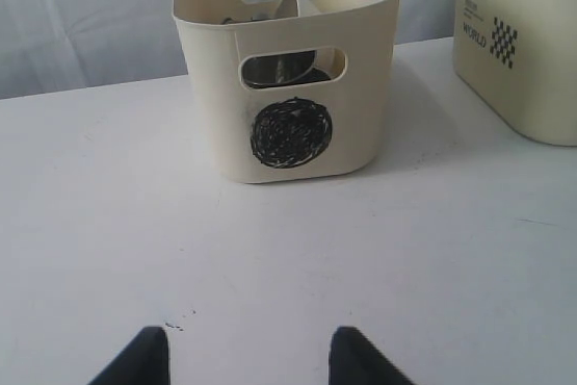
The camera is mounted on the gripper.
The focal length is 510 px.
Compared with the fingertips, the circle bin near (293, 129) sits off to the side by 0.04 m right.
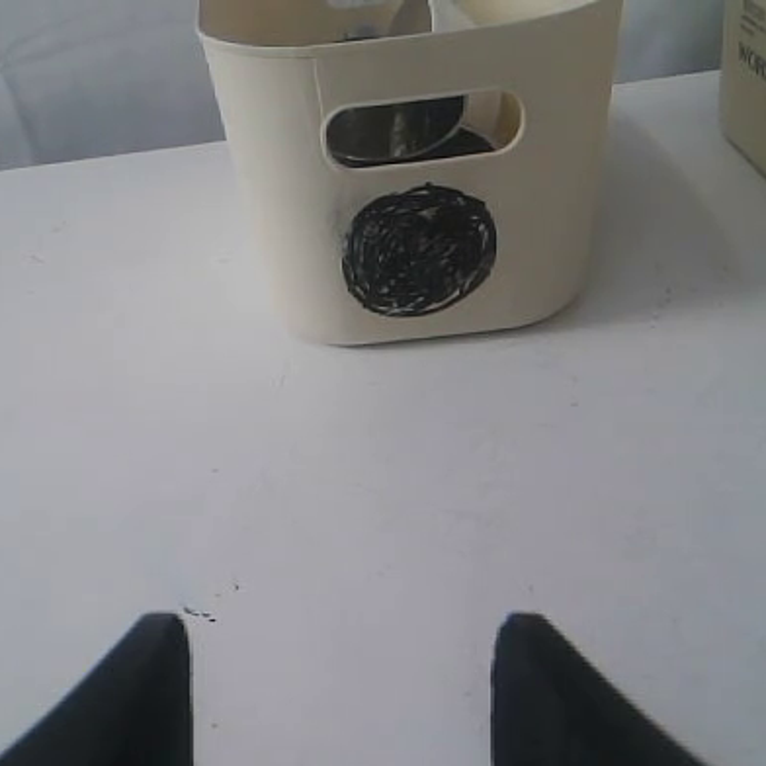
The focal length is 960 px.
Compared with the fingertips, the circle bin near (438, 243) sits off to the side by 0.04 m right.
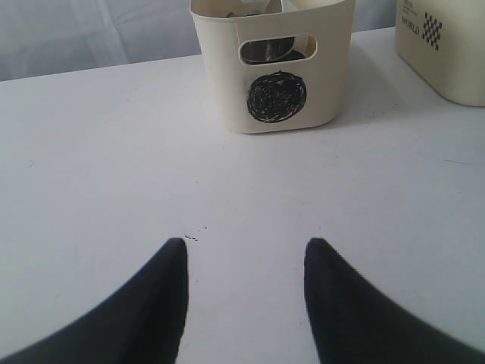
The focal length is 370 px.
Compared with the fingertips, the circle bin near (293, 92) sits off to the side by 0.06 m right.
